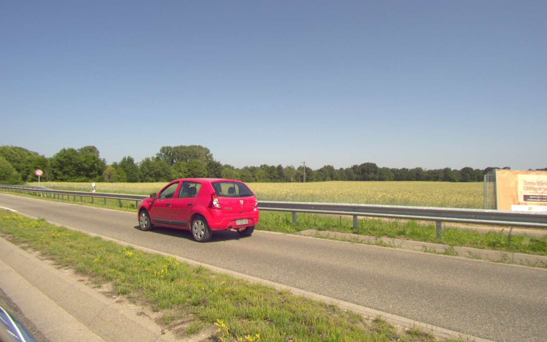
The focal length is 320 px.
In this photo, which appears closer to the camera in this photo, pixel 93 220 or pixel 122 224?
pixel 122 224

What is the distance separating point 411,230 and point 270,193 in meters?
4.79

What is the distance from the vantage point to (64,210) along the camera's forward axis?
19.3 meters

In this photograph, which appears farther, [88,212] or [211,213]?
[88,212]

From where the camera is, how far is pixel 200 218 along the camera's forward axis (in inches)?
289

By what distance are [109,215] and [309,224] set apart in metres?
10.8

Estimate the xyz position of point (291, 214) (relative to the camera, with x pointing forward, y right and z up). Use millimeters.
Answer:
(9644, 543, -1284)

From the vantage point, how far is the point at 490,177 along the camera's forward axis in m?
13.6

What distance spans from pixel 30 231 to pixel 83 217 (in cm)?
677

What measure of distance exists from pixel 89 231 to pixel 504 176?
14605mm

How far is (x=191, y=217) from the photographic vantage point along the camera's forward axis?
7596 mm

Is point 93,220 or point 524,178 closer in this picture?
point 524,178

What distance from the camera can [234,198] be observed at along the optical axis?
271 inches

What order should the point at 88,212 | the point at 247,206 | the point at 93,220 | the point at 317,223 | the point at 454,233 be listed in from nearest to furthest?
1. the point at 247,206
2. the point at 454,233
3. the point at 317,223
4. the point at 93,220
5. the point at 88,212

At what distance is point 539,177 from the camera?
12009 millimetres

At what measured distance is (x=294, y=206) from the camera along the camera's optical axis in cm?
957

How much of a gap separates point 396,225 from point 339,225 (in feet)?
5.96

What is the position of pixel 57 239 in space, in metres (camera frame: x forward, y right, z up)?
(7.72, -5.29, -1.62)

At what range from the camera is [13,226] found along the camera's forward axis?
10.1m

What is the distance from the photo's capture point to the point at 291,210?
31.6 feet

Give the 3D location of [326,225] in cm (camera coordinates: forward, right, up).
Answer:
(1057, 176, -174)

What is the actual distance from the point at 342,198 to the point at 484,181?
7258 millimetres

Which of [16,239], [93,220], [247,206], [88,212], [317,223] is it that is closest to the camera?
[247,206]
